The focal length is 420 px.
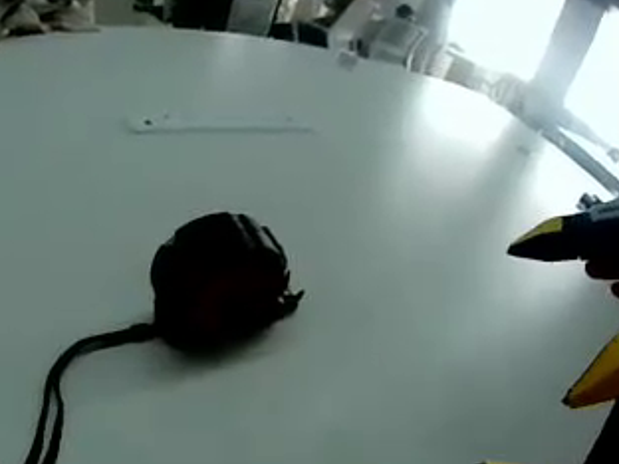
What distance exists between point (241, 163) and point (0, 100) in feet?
1.180

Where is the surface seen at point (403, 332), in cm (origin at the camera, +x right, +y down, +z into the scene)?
(8.4, 8.6, 35.5)

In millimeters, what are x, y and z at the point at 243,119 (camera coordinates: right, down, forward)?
(-94, -164, 594)

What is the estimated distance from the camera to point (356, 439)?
25.6 cm

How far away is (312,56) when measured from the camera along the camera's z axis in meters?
1.128

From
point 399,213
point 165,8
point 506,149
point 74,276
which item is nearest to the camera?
point 74,276

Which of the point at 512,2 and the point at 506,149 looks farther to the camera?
the point at 512,2

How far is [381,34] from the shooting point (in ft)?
11.480

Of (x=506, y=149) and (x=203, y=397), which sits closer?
(x=203, y=397)

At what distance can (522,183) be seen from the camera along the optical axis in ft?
2.916

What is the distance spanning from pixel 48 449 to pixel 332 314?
0.237m

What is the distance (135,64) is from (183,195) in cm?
42.7

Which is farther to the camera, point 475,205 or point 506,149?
point 506,149

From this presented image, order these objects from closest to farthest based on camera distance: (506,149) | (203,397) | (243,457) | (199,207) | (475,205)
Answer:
(243,457), (203,397), (199,207), (475,205), (506,149)

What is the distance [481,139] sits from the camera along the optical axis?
1.052m

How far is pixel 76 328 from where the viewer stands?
0.247m

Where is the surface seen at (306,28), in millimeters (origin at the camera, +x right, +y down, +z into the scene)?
(13, -1557, 2961)

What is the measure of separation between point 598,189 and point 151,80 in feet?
5.148

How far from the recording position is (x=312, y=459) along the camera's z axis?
23.5cm

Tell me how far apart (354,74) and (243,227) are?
3.186ft

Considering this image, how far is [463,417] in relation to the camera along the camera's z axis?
301mm

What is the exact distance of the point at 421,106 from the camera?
1.085 meters

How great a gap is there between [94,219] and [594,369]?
384 millimetres
